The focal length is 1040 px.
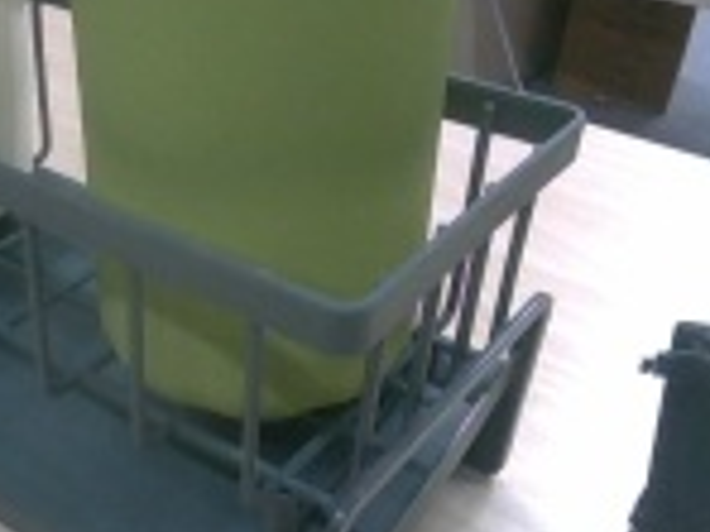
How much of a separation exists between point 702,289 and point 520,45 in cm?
165.8

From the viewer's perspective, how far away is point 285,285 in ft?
0.525

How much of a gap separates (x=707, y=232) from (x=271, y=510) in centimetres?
24.6

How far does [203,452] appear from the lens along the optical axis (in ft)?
0.785

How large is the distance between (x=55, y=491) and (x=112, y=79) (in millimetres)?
105

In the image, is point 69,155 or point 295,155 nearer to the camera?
point 295,155

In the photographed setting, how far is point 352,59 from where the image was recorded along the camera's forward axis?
17.0 centimetres

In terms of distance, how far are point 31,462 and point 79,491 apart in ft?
0.051

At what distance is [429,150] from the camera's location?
0.196 m

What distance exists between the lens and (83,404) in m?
0.248

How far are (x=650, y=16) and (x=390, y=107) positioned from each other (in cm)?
189.0

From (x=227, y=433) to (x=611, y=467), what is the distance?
120 mm

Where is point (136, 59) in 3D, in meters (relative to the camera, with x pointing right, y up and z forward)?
(-0.037, 0.034, 0.172)

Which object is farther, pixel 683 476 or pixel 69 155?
pixel 69 155

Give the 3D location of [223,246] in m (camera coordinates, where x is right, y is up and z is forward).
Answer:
(-0.024, 0.003, 0.185)

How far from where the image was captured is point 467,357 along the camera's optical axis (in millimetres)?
228

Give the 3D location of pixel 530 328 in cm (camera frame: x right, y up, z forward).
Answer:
(3.8, -1.4, 24.4)

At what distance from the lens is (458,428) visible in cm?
24.1

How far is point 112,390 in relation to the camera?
247 millimetres

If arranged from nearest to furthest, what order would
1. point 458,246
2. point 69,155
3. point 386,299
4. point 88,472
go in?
point 386,299 < point 458,246 < point 88,472 < point 69,155

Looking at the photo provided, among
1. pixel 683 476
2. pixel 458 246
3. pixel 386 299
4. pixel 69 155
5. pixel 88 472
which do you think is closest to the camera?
pixel 683 476

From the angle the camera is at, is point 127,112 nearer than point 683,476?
No

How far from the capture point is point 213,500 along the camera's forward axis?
231 mm
